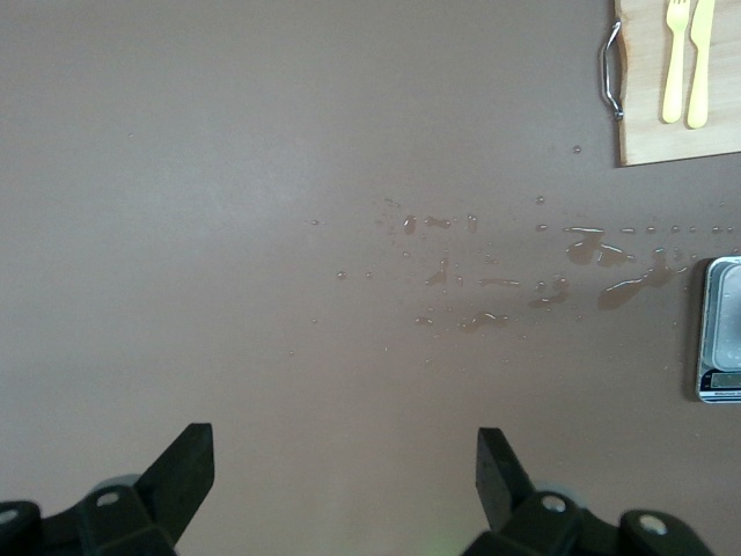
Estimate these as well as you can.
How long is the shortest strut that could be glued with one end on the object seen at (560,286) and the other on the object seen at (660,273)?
0.04m
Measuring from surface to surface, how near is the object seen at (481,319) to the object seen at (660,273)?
0.12m
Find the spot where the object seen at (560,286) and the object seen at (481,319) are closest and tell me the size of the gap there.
0.03m
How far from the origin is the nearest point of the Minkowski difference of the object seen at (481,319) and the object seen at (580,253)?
0.11m
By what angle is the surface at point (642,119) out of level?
4 deg
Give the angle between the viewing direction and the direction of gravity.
9 deg
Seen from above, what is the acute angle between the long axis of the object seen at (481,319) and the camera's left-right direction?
10 deg
